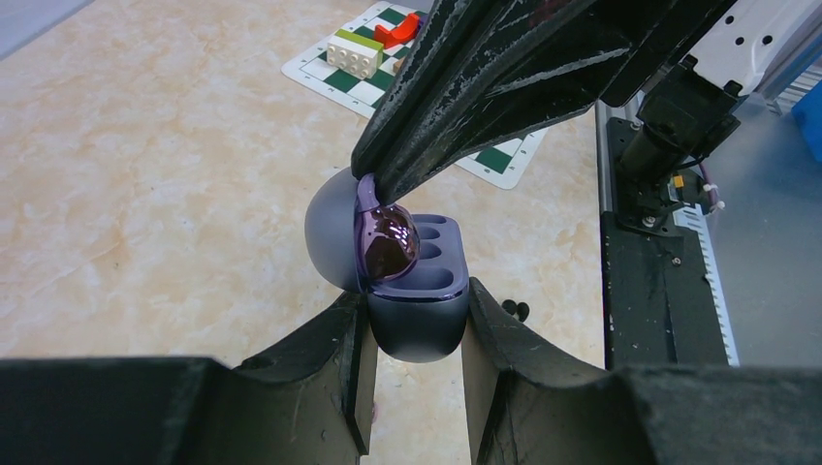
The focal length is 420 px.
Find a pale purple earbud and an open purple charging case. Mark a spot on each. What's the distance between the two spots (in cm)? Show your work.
Pale purple earbud: at (390, 242), depth ≈ 9.8 cm
Open purple charging case: at (420, 341), depth ≈ 10.5 cm
Offset across the image ≈ 2.6 cm
Depth offset = 10.5 − 9.8 = 0.7 cm
Distance = √(offset across the image² + depth offset²) = √(2.6² + 0.7²) = 2.7 cm
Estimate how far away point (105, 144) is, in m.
0.426
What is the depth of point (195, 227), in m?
0.390
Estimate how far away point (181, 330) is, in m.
0.335
